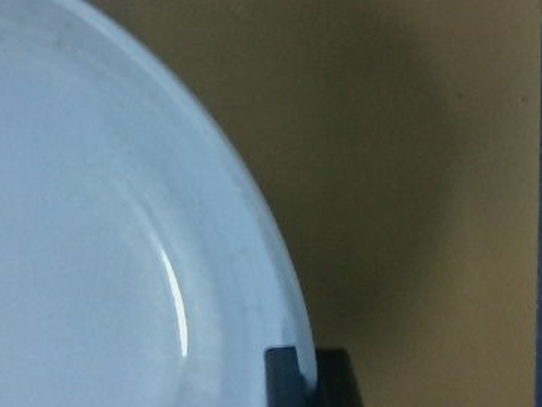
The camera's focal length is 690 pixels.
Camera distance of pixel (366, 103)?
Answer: 211 mm
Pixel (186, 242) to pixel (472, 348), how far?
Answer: 107 mm
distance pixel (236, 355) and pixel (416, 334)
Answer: 68 mm
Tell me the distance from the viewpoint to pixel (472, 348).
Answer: 235 mm
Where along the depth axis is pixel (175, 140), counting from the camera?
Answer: 179 mm
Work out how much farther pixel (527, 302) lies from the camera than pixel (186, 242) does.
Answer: 38 mm
